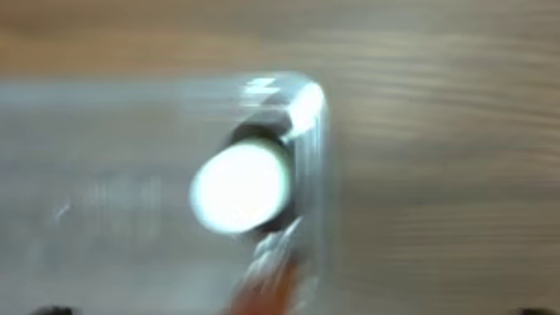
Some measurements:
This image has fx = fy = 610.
> What's the actual width across the white cap located at (242, 181)? Answer in inches. Digits only.
1.5
> How far does the camera sit from the white cap located at (242, 181)? Answer in inches. Digits only.
8.4
